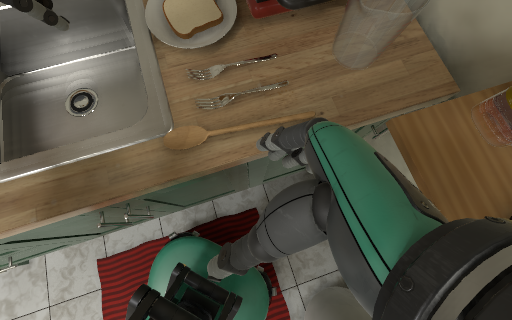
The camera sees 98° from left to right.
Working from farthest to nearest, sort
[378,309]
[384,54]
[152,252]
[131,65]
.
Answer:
1. [152,252]
2. [131,65]
3. [384,54]
4. [378,309]

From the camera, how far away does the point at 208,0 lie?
496 millimetres

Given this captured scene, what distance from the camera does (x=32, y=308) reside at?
3.746ft

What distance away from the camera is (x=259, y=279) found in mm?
965

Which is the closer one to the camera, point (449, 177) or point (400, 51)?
point (449, 177)

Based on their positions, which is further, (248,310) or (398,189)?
(248,310)

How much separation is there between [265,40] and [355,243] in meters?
0.513

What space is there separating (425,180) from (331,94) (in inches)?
9.15

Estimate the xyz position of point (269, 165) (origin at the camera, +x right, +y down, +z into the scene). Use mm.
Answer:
(49, 20, 813)

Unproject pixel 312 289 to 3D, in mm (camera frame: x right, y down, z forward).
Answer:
(301, 690, 1189)

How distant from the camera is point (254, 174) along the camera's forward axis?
2.760 ft

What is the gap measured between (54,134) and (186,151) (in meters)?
0.457

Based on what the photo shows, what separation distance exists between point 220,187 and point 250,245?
0.810 m

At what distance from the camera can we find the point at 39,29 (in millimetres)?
563

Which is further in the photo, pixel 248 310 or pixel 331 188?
pixel 248 310

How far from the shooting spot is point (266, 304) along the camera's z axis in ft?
3.089

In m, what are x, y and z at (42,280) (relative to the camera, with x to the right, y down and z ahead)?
(-1.124, 0.635, 1.175)

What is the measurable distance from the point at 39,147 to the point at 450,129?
0.922 m

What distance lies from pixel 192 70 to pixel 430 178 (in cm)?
46.2

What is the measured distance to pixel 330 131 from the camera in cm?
11.8

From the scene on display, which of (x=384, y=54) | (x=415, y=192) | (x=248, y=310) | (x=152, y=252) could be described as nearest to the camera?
(x=415, y=192)

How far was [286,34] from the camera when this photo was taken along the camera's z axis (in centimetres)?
50.0

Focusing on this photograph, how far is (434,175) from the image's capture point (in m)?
0.336
